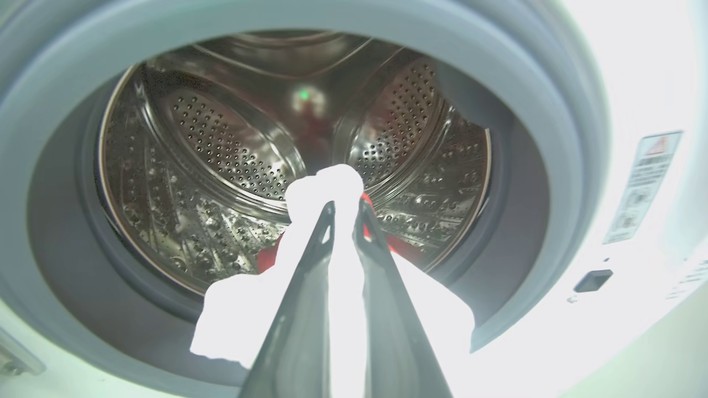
| camera range to pixel (102,72) (cm) | 9 |
| pixel (638,153) or pixel (545,351) farther away | pixel (545,351) |
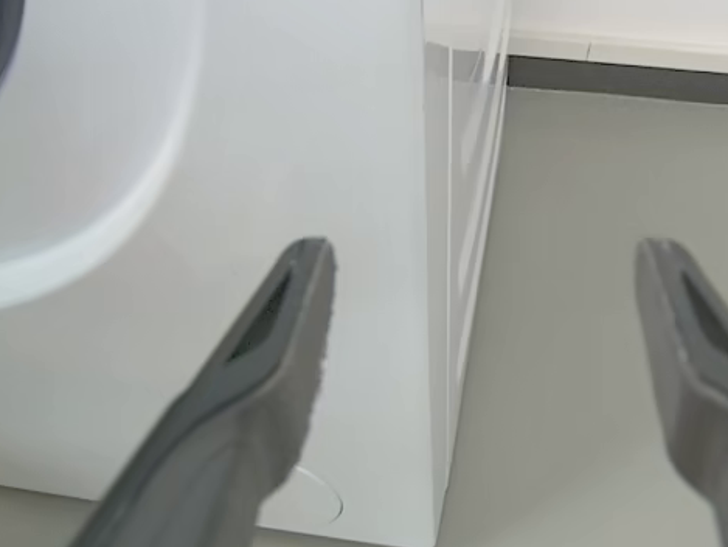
| camera range to pixel (183,157) (cm) | 29 |
| pixel (440,300) or pixel (526,359) farther away | pixel (526,359) |
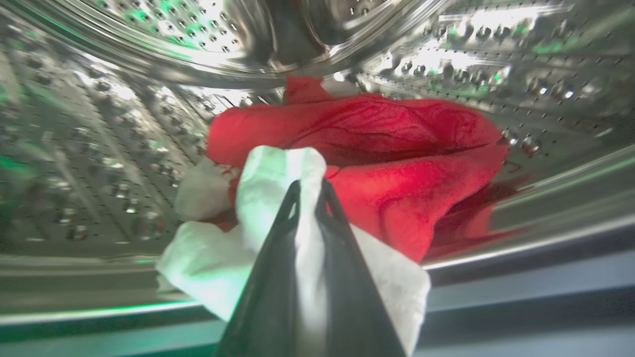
| camera range to pixel (327,19) (cm) | 31 |
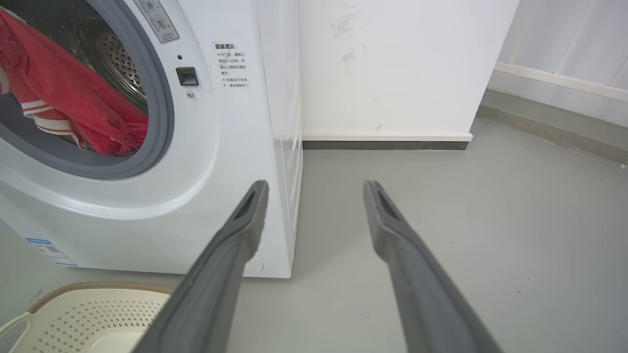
| camera range to the white wall at (393,63) (cm) | 81 |
